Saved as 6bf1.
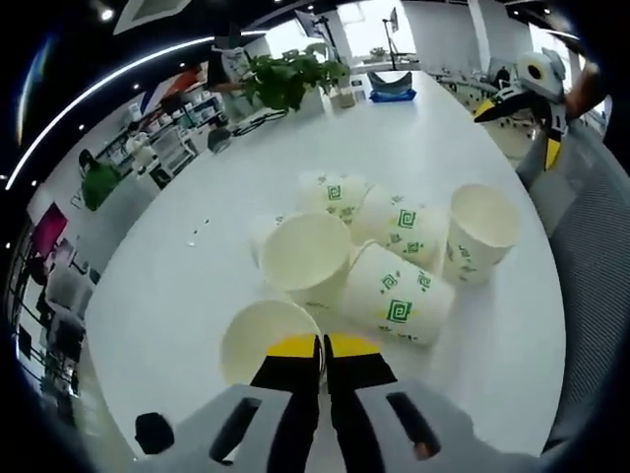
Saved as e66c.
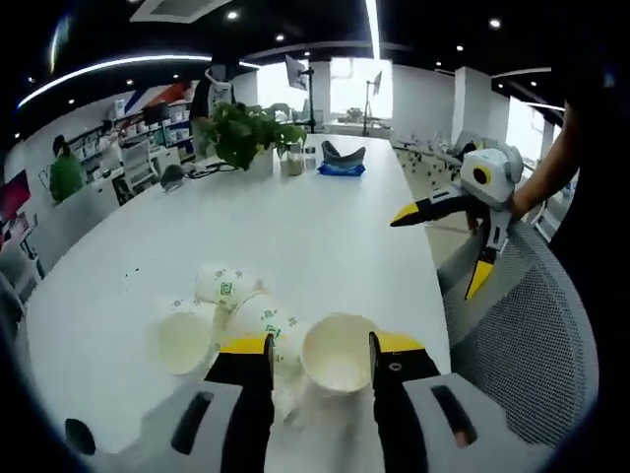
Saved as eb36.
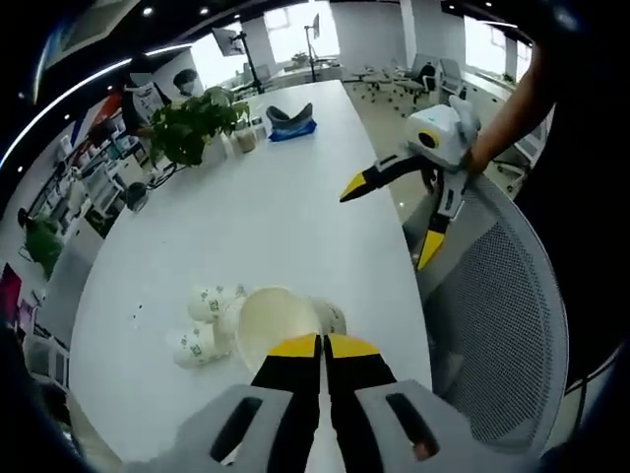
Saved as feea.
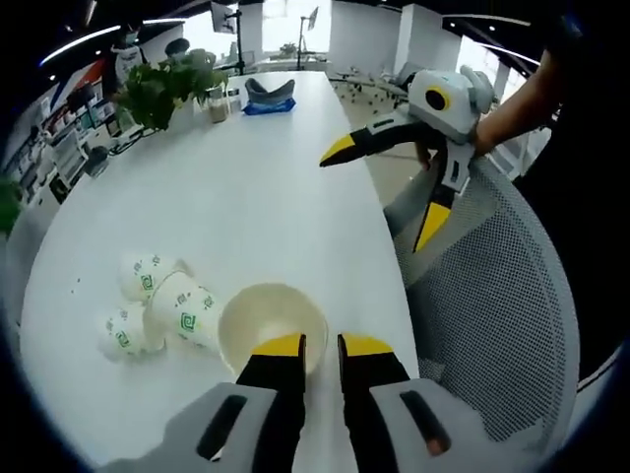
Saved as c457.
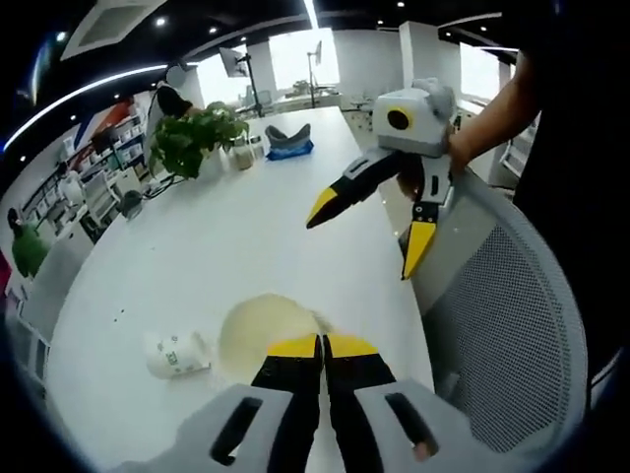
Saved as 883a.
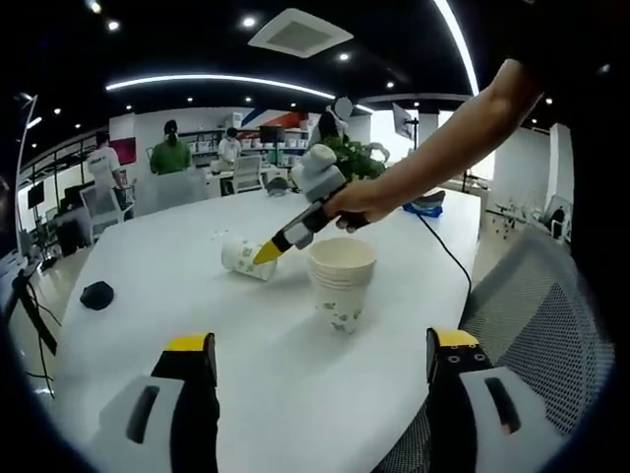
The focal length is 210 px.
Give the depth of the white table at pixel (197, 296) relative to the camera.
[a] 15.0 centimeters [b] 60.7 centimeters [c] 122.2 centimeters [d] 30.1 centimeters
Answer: [d]
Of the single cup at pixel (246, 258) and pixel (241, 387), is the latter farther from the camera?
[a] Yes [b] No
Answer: [b]
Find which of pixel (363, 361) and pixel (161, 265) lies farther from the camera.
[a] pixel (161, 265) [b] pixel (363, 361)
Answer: [a]
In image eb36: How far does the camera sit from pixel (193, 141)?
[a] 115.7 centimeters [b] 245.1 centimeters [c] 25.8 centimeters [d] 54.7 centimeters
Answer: [d]
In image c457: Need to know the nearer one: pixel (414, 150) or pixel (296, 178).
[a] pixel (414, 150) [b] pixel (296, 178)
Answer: [a]
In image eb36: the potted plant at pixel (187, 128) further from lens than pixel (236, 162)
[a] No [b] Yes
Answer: [a]
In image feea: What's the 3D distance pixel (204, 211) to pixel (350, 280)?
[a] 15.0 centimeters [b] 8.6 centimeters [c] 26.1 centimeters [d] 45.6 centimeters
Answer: [c]
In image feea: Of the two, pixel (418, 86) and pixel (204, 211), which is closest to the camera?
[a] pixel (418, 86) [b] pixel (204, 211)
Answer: [a]
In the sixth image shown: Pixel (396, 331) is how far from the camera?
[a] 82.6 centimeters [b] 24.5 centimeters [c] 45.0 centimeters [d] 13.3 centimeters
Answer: [b]
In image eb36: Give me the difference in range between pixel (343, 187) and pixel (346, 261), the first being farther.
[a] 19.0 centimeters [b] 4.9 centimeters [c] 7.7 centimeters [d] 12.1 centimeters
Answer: [d]
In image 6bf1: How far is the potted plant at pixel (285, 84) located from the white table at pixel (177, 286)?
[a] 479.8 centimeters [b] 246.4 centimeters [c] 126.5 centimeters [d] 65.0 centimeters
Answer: [d]
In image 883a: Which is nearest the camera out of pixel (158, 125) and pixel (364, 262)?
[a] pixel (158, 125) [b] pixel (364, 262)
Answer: [b]
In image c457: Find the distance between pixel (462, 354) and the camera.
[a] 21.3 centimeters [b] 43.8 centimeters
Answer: [a]
